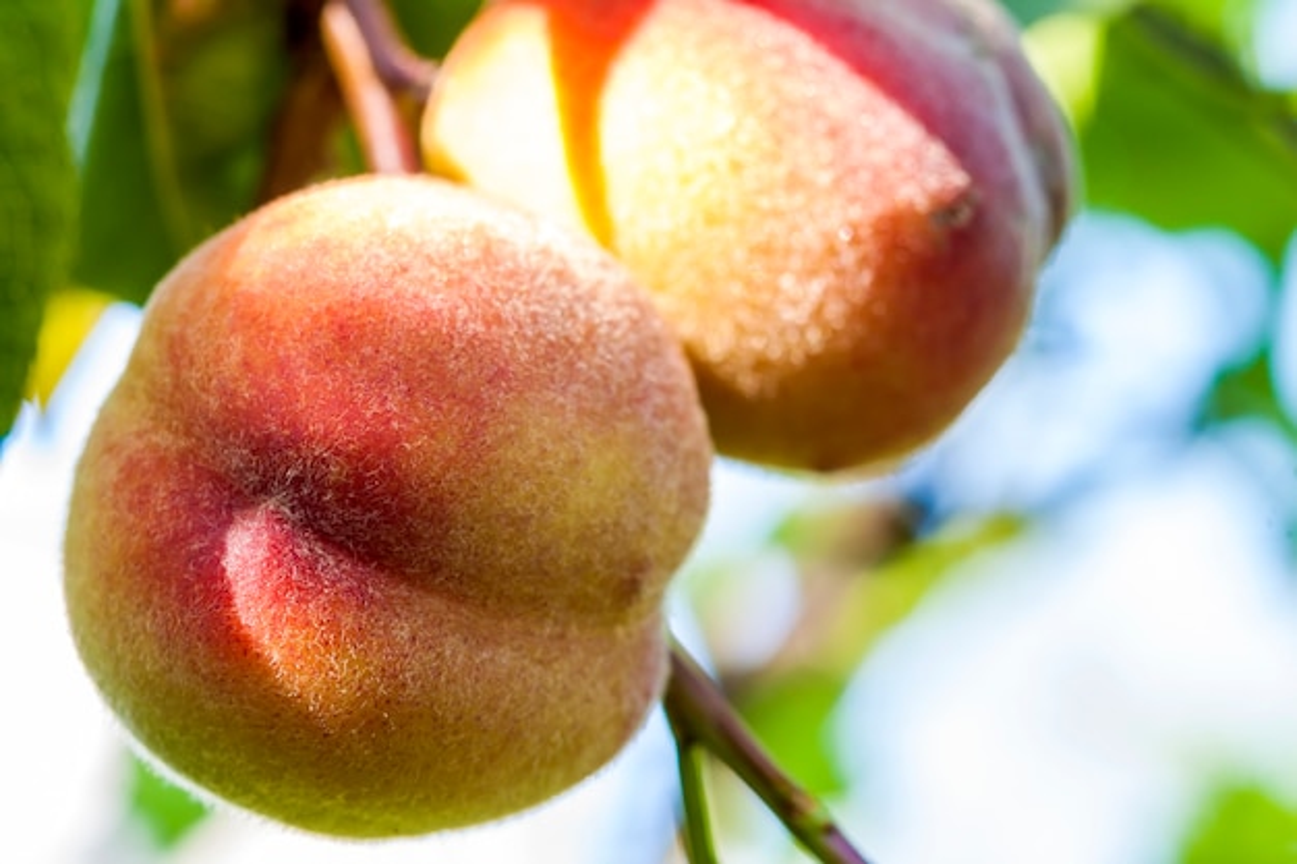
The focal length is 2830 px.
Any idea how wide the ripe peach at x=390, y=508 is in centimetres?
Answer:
I'd estimate 6.7 centimetres.
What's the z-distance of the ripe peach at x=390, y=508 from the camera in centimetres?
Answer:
Its depth is about 29.0 centimetres.
